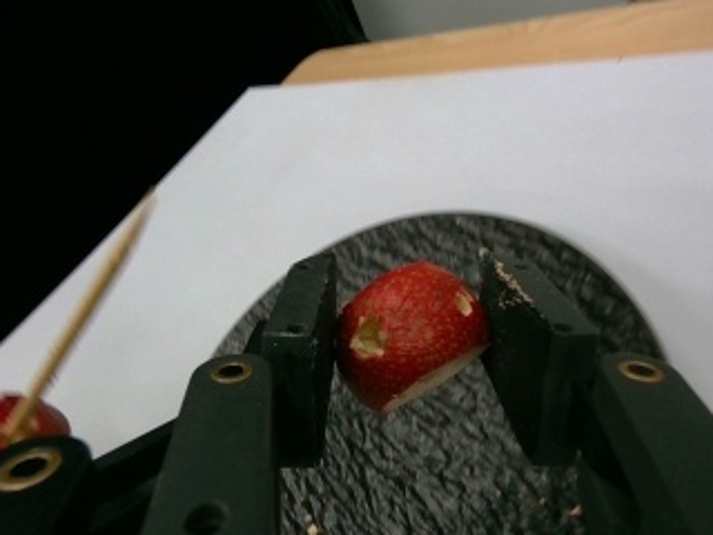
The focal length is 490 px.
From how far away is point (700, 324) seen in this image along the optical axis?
16.6cm

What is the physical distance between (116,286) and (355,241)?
0.828 feet

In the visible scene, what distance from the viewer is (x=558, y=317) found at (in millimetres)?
75

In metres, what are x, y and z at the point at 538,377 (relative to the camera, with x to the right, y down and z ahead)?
(0.029, 0.018, 0.076)

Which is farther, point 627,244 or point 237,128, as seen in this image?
point 237,128

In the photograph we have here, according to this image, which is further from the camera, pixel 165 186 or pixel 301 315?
pixel 165 186

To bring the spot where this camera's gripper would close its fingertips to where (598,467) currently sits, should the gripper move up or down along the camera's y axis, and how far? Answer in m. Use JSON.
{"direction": "down", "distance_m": 0.022}

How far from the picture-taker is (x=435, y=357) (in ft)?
0.28

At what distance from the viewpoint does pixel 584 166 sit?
23.8cm

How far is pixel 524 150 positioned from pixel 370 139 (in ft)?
0.42

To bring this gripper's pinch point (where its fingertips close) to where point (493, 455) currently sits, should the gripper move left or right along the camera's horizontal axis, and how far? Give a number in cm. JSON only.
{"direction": "right", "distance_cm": 3.3}

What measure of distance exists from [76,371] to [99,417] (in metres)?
0.06

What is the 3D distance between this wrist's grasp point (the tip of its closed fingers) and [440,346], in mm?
27

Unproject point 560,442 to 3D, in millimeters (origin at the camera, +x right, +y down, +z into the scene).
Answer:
(33, 28, 76)

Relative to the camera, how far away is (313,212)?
0.34m

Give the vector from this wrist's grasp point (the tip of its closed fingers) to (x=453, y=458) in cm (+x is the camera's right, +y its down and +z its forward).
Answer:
(2.1, 6.1, 5.9)

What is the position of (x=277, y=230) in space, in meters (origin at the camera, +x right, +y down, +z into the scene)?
(-0.056, -0.026, 0.345)

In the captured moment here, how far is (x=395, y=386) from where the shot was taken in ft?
0.28

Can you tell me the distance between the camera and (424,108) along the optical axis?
0.35 m

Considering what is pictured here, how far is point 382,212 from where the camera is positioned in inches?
11.75

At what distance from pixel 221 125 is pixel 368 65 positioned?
0.16 meters

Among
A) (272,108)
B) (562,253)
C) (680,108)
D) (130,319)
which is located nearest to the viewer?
(562,253)

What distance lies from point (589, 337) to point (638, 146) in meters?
0.20

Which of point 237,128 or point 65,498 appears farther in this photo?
point 237,128

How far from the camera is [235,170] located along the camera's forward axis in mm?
433

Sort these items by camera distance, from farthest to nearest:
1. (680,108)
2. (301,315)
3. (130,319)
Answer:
(130,319) → (680,108) → (301,315)

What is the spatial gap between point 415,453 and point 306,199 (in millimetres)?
217
